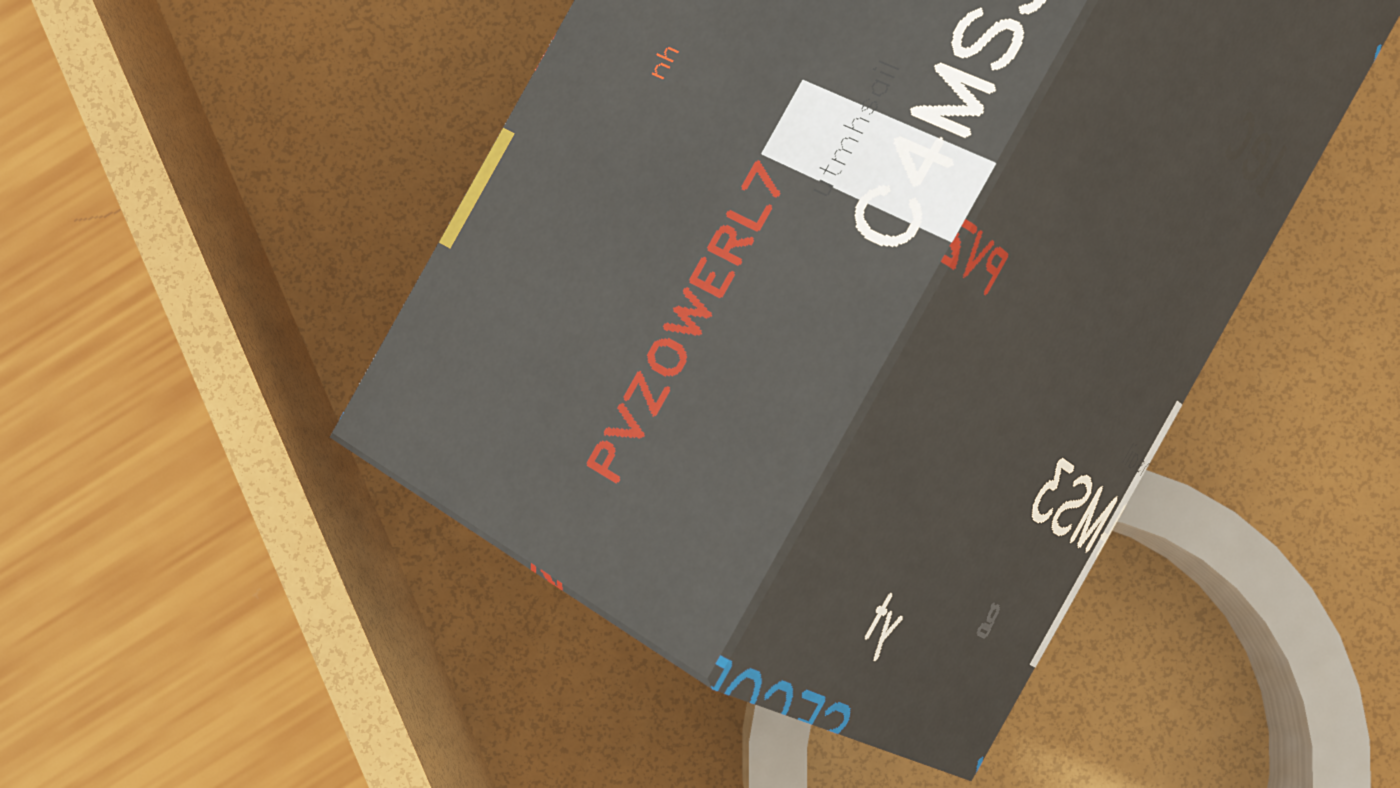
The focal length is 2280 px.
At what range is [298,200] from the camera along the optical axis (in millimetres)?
367

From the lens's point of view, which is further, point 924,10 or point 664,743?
point 664,743

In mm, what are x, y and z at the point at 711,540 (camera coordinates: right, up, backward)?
(1, -17, -262)

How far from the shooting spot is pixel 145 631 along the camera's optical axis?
36.5 centimetres

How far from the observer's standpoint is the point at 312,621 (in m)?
0.291

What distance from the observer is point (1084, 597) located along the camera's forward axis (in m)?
0.365

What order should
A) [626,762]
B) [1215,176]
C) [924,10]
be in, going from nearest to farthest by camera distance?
[924,10]
[1215,176]
[626,762]

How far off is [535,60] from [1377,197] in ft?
0.455

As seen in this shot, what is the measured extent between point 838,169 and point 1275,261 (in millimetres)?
128

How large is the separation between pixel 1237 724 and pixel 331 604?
0.506 ft

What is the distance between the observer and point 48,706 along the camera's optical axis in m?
0.364

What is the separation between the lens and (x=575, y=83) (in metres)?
0.292

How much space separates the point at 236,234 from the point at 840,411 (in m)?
0.120

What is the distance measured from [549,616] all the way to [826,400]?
116 mm

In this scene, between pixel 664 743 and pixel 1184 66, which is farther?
pixel 664 743

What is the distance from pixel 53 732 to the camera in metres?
0.364

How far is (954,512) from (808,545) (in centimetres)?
2.9

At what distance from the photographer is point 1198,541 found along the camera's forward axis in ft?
1.123

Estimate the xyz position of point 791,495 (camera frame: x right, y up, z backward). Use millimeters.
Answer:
(10, -12, -258)

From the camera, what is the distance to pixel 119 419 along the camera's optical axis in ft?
1.204

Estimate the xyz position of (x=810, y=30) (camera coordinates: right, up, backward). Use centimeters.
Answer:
(1.3, 4.4, -27.6)

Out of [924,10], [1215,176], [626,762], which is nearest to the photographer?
[924,10]

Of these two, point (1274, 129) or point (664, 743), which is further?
point (664, 743)
